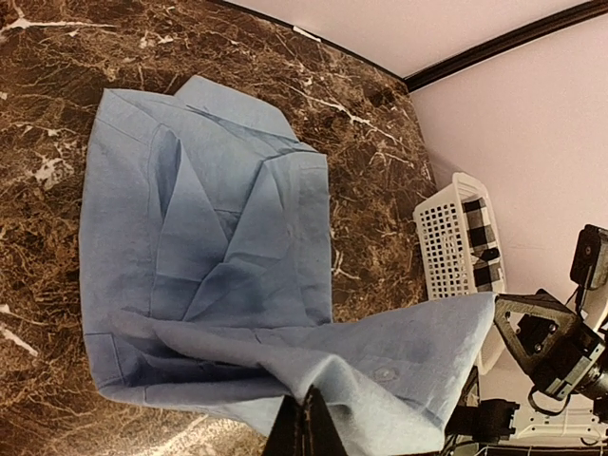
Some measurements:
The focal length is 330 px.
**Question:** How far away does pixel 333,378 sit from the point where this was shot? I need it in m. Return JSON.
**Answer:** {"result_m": 0.094}

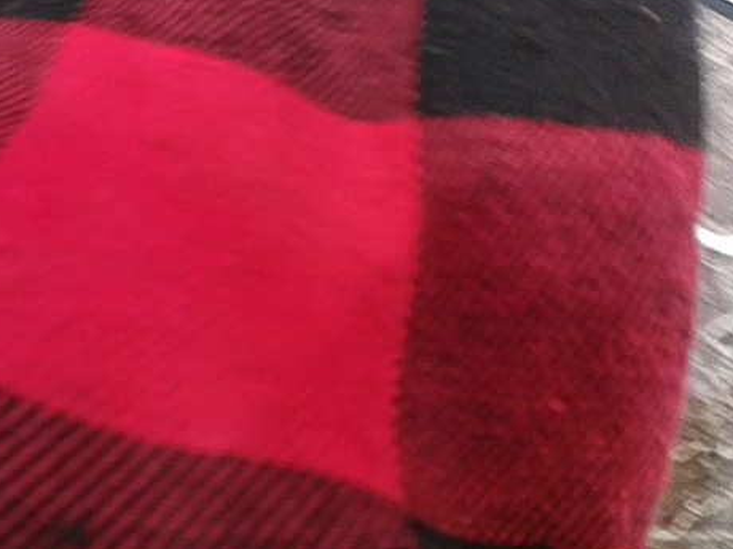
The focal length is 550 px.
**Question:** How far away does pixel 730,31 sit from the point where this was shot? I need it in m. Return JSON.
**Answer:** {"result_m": 0.142}

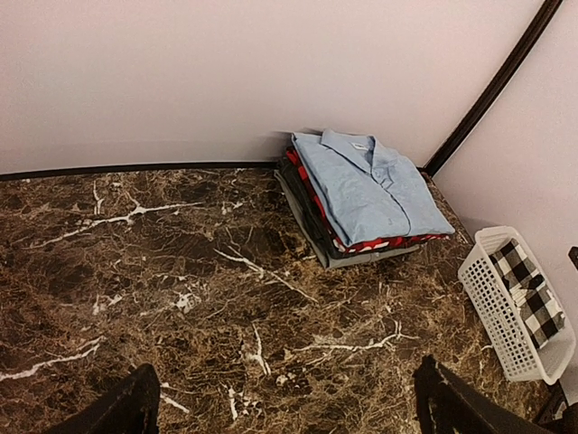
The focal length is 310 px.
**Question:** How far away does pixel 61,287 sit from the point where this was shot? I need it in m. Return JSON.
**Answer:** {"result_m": 0.326}

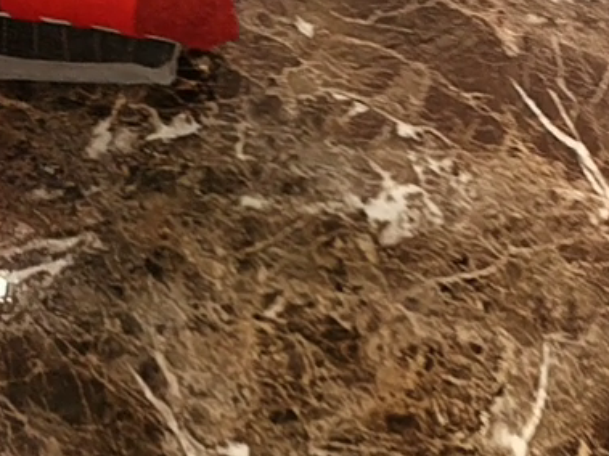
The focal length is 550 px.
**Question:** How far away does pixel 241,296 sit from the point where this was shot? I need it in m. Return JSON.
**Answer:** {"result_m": 0.200}

